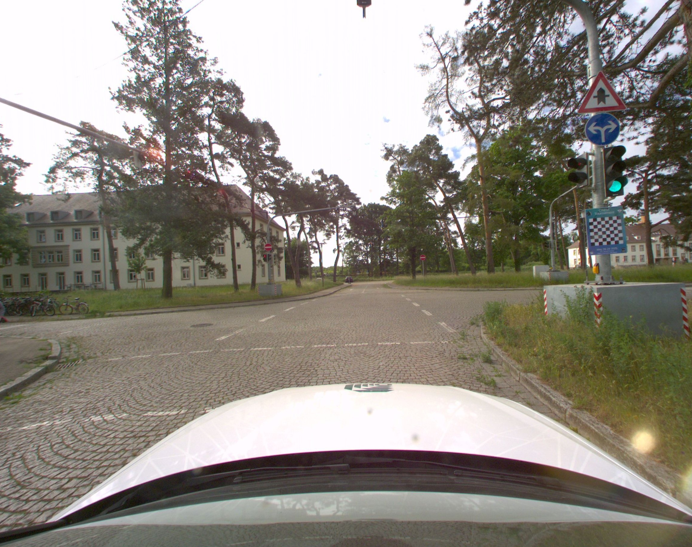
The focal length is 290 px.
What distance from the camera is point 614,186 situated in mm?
4830

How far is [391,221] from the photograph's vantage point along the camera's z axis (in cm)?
3453

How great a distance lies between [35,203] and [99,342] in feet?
234

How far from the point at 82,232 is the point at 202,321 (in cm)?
5360

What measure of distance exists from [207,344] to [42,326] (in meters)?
11.4

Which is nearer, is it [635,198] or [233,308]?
[233,308]

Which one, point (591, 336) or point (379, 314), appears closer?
point (591, 336)

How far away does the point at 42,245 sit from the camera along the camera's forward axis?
5085cm

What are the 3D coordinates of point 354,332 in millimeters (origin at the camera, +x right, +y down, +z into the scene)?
(242, 1529, 7596)

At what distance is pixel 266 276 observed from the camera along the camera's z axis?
52.6 metres

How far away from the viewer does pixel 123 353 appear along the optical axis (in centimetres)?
739

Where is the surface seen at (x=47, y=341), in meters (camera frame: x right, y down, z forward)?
(-8.98, 2.03, 9.45)

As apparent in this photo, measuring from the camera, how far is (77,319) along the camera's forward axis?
1619 centimetres

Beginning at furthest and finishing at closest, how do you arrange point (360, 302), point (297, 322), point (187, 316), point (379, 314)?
point (360, 302) → point (187, 316) → point (379, 314) → point (297, 322)

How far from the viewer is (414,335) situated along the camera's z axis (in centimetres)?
686

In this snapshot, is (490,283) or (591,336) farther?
(490,283)

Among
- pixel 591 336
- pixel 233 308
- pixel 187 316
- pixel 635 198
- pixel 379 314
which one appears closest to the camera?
pixel 591 336

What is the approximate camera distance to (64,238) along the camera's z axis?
166 ft

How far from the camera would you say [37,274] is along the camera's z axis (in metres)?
50.9

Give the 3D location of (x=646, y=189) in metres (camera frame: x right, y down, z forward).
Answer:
(29.68, -8.20, 26.80)

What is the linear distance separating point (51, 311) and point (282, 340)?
741 inches

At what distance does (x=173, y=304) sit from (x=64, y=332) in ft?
24.8

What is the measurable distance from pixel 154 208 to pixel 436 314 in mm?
18395
